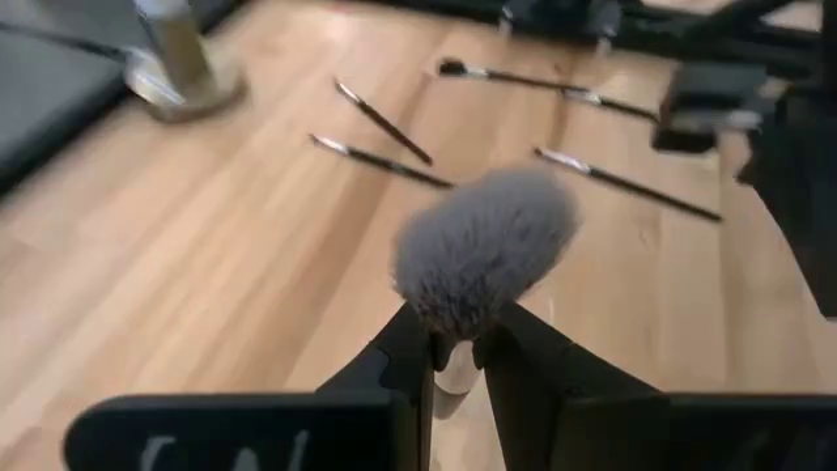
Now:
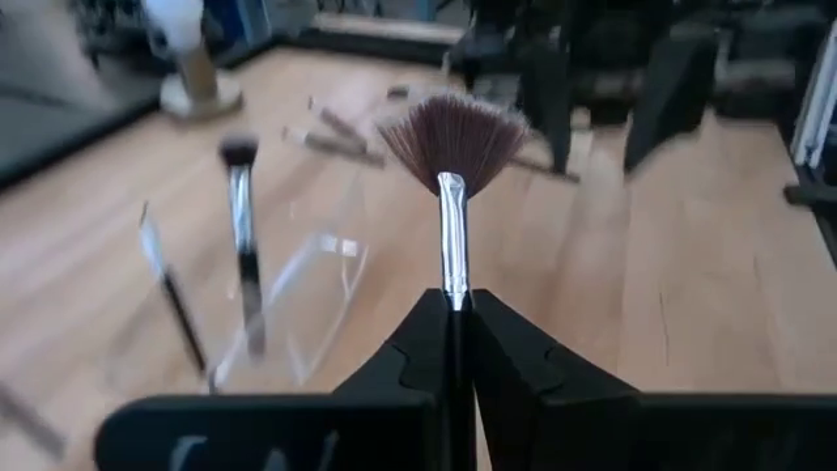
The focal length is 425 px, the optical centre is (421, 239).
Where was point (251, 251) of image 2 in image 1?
hidden
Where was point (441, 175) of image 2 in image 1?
moved
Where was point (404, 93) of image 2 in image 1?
[459, 70]
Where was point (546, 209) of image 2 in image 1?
[689, 266]
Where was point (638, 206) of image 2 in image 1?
hidden
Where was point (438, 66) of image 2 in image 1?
[495, 26]
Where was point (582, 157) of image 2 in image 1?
[711, 175]
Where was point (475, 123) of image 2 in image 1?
moved
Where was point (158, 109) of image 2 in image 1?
[130, 95]
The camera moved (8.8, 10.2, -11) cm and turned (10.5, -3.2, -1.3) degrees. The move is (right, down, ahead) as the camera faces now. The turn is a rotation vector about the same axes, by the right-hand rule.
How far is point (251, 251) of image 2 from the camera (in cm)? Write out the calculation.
Same point in image 1: hidden, so can't triangulate
Estimated depth ≈ 26.3 cm
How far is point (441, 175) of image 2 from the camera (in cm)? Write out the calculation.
Same point in image 1: it moved, so can't triangulate
Estimated depth ≈ 11.7 cm
